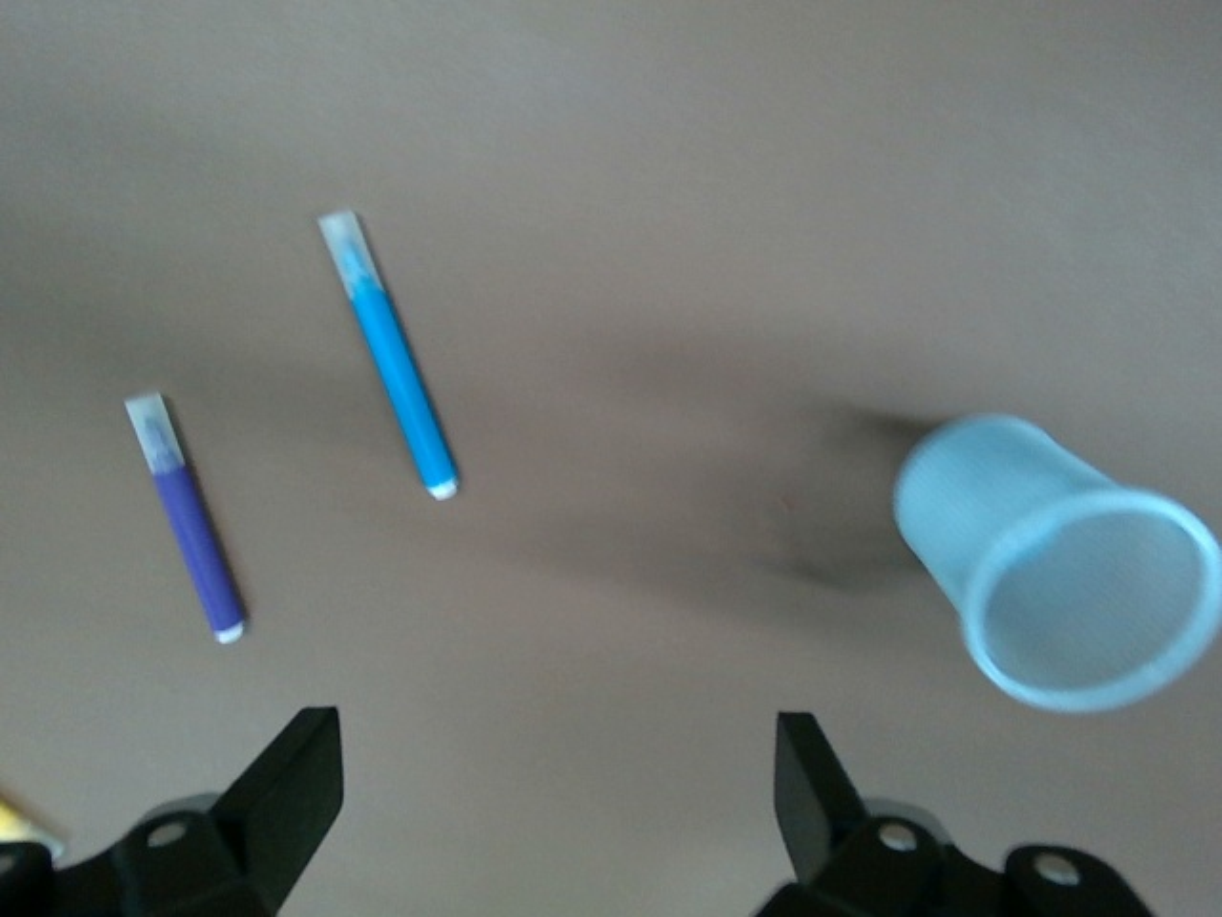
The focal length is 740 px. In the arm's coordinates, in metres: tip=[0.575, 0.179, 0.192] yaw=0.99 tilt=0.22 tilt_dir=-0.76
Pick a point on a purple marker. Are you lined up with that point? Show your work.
Purple marker: at (188, 518)
Going straight down, the gripper lands at: (605, 449)
Gap right in the image ≈ -0.205 m
Gap up in the image ≈ -0.033 m
Image right, in the arm's axes = (cos(yaw), sin(yaw)) = (cos(0.99), sin(0.99)) = (0.549, 0.836)
Image up, in the arm's axes = (-sin(yaw), cos(yaw)) = (-0.836, 0.549)
Move = gap right × image right + gap up × image up = -0.205 × (0.549, 0.836) + (-0.033) × (-0.836, 0.549) = (-0.085, -0.189) m
Goal = tip + move = (0.575, 0.179) + (-0.085, -0.189) = (0.490, -0.010) m
Distance to move = √((-0.085)² + (-0.189)²) = 0.207 m
Lined up (within 0.02 m)? 0.207 ≥ 0.02, so no
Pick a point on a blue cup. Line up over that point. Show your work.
Blue cup: at (1060, 566)
Going straight down, the gripper lands at: (605, 449)
Gap right in the image ≈ 0.209 m
Gap up in the image ≈ -0.047 m
Image right, in the arm's axes = (cos(yaw), sin(yaw)) = (cos(0.99), sin(0.99)) = (0.549, 0.836)
Image up, in the arm's axes = (-sin(yaw), cos(yaw)) = (-0.836, 0.549)
Move = gap right × image right + gap up × image up = 0.209 × (0.549, 0.836) + (-0.047) × (-0.836, 0.549) = (0.154, 0.149) m
Goal = tip + move = (0.575, 0.179) + (0.154, 0.149) = (0.729, 0.328) m
Distance to move = √(0.154² + 0.149²) = 0.214 m
Lined up before the move (within 0.02 m)? 0.214 ≥ 0.02, so no
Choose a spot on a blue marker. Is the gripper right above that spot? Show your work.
Blue marker: at (390, 360)
Going straight down, the gripper lands at: (605, 449)
Gap right in the image ≈ -0.095 m
Gap up in the image ≈ 0.045 m
Image right, in the arm's axes = (cos(yaw), sin(yaw)) = (cos(0.99), sin(0.99)) = (0.549, 0.836)
Image up, in the arm's axes = (-sin(yaw), cos(yaw)) = (-0.836, 0.549)
Move = gap right × image right + gap up × image up = -0.095 × (0.549, 0.836) + 0.045 × (-0.836, 0.549) = (-0.090, -0.055) m
Goal = tip + move = (0.575, 0.179) + (-0.090, -0.055) = (0.485, 0.124) m
Distance to move = √((-0.090)² + (-0.055)²) = 0.105 m
Lined up (within 0.02 m)? 0.105 ≥ 0.02, so no
